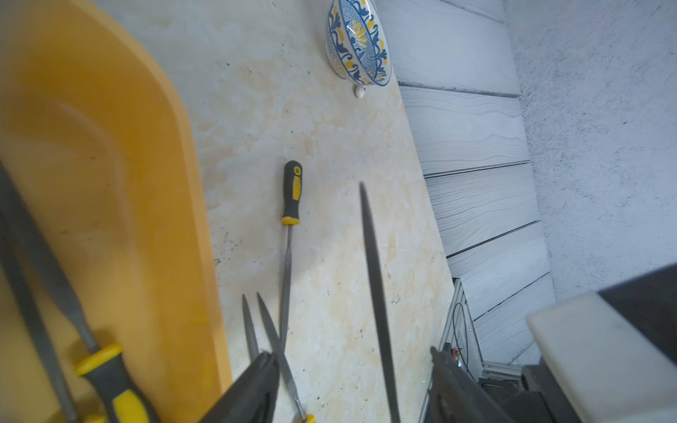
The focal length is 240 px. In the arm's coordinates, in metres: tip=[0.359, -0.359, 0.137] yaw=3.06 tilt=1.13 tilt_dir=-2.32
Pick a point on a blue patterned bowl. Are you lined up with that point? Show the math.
Blue patterned bowl: at (355, 65)
Where the gripper would land if lowered vertically: (210, 334)
Gap right in the picture ≈ 0.105 m
Gap up in the picture ≈ 0.289 m
Picture right, in the arm's axes = (cos(yaw), sin(yaw)) = (cos(3.06), sin(3.06)) = (-0.997, 0.082)
Picture up, in the arm's axes = (-sin(yaw), cos(yaw)) = (-0.082, -0.997)
Move = gap right × picture right + gap up × picture up = 0.105 × (-0.997, 0.082) + 0.289 × (-0.082, -0.997) = (-0.128, -0.280) m
New position = tip + move = (0.359, -0.359) + (-0.128, -0.280) = (0.231, -0.639) m
Length of the move = √((-0.128)² + (-0.280)²) = 0.308 m
Lined up (within 0.02 m)? 0.308 ≥ 0.02, so no
